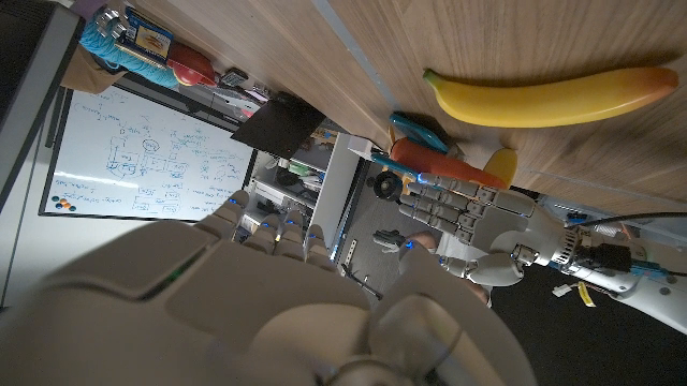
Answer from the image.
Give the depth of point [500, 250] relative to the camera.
0.320 m
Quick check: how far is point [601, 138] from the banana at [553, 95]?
0.147 m
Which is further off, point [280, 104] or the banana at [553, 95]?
point [280, 104]
